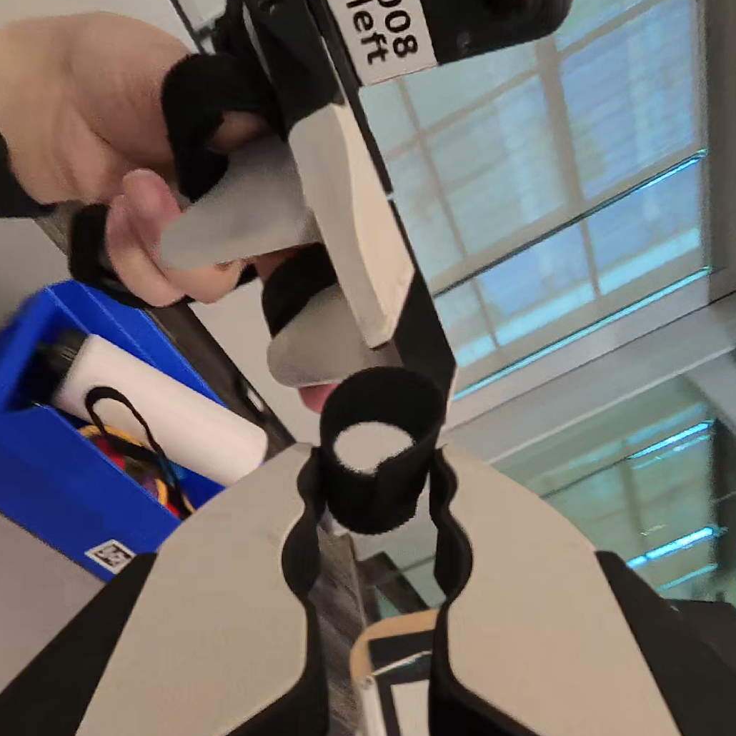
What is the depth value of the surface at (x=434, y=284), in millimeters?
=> 3407 mm
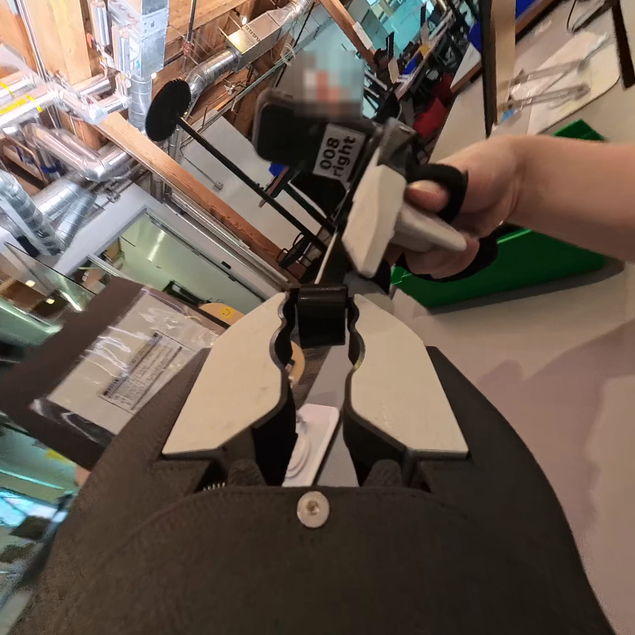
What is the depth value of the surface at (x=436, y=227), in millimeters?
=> 131 mm
